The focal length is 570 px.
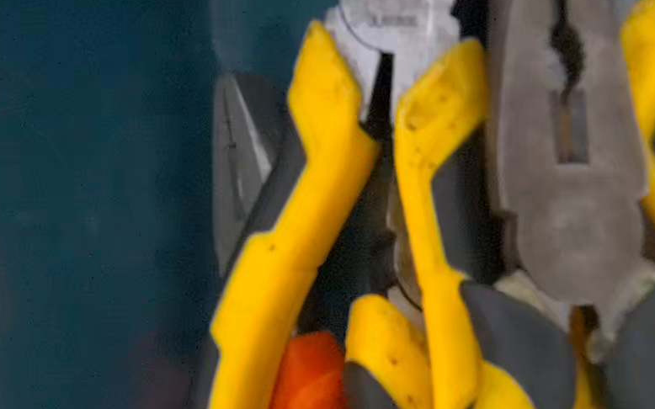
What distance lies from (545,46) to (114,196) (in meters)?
0.085

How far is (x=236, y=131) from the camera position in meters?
0.132

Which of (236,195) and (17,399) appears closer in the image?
(17,399)

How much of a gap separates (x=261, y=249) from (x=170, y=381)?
40 mm

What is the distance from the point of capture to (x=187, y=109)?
14.1 cm

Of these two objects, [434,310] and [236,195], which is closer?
[434,310]

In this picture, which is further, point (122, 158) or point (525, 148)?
point (122, 158)

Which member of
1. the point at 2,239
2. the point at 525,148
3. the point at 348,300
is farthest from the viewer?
the point at 348,300

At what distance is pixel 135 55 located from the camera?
0.429ft

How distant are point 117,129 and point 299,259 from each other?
4.6cm

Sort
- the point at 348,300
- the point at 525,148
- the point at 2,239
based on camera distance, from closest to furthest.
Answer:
the point at 525,148 → the point at 2,239 → the point at 348,300

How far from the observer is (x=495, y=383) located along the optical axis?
7.0 centimetres

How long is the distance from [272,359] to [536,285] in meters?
0.054

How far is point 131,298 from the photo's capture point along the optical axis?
0.121 meters

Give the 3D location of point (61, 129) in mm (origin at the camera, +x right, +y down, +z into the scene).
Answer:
(-46, -11, 115)

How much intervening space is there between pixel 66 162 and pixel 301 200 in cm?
4.3

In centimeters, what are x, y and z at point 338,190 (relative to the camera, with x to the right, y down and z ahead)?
(0.3, -0.2, 10.6)

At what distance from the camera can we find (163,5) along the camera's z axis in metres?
0.136

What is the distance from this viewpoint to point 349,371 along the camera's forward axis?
0.106 meters

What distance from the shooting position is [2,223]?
103 mm

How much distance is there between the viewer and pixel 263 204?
0.107 metres

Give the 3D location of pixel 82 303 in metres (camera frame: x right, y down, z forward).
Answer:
(-0.043, 0.018, 0.112)

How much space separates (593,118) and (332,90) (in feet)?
0.147
